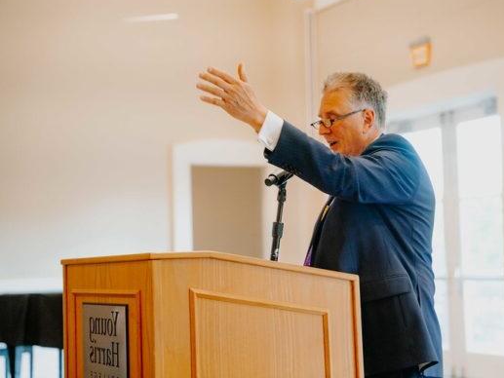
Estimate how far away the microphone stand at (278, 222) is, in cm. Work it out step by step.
Edge pixels: (282, 184), (274, 261)
Physical size ≈ 23.3 cm
Size in pixels = √((282 − 274)² + (261 − 184)²) = 77 px
Focal length ≈ 1850 px
Depth = focal length × physical size / size in pixels = 1850 × 23.3 / 77 = 559.8 cm
